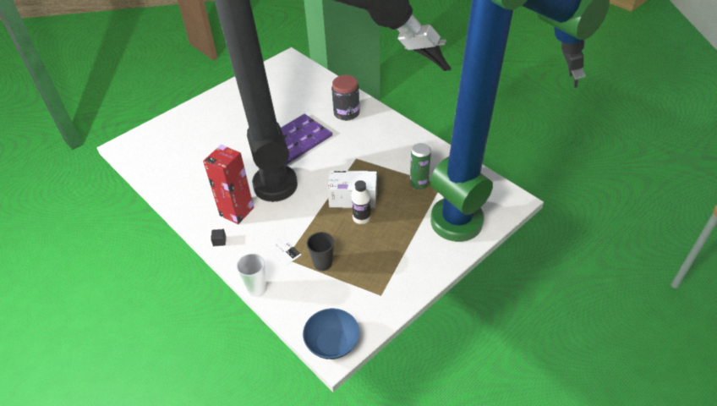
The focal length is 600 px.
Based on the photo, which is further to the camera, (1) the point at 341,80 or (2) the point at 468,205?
(1) the point at 341,80

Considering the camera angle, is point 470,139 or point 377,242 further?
point 377,242

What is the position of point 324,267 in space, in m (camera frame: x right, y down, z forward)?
(-0.085, 0.160, 1.492)

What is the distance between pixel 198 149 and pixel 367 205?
602 millimetres

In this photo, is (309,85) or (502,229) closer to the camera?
(502,229)

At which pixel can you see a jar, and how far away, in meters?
(345, 97), 1.829 meters

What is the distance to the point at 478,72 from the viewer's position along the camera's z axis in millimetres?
1220

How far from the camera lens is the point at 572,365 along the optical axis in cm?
219.8

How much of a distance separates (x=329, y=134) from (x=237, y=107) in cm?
34.6

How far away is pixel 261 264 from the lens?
1.430 meters

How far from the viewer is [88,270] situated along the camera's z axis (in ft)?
8.440

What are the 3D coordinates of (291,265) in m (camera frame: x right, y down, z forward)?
(-0.169, 0.157, 1.521)

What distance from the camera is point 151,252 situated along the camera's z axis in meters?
2.627

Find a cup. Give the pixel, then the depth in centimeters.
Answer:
[250,267], 144.8 centimeters

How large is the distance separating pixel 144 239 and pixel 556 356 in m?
1.787

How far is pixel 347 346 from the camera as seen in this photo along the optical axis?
1351 millimetres

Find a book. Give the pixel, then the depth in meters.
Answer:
[303, 135], 1.840 meters

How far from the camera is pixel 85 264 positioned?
2.595m

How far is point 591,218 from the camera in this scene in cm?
267.4

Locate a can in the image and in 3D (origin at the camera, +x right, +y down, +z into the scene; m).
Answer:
(419, 166), at (0.164, -0.098, 1.612)

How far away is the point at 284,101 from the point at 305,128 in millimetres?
180
